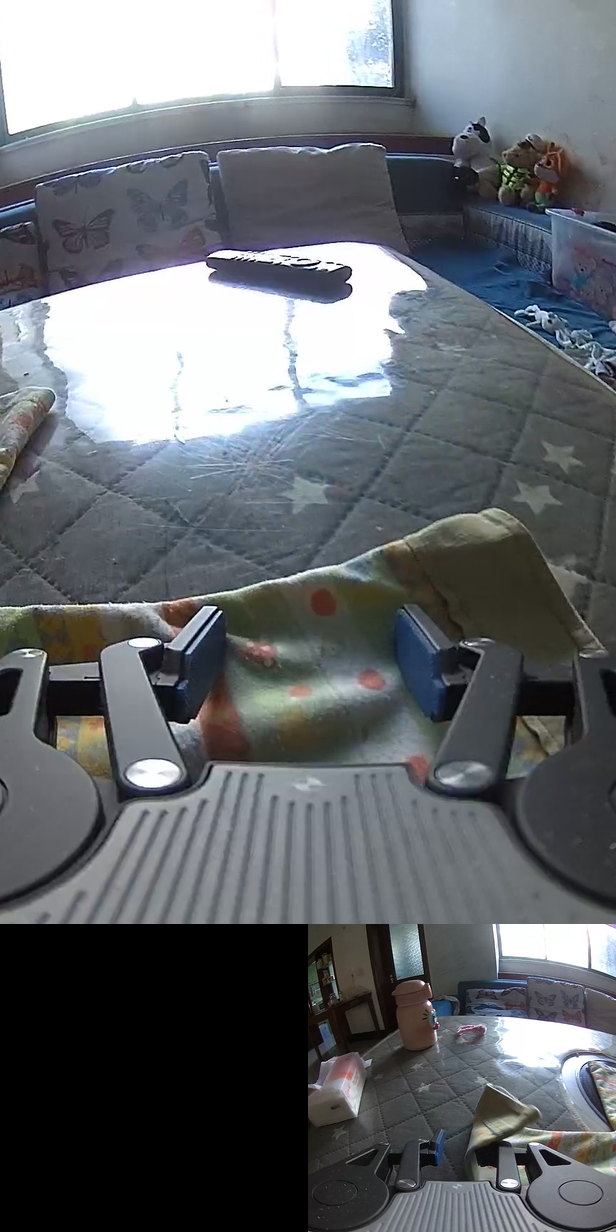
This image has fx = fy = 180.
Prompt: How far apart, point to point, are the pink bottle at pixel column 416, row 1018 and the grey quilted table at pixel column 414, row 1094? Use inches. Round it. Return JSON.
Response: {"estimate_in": 7}

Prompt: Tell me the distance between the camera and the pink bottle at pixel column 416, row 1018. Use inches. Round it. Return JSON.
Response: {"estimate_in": 13}

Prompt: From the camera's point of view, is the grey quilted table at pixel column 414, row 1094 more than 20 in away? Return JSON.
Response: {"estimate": false}

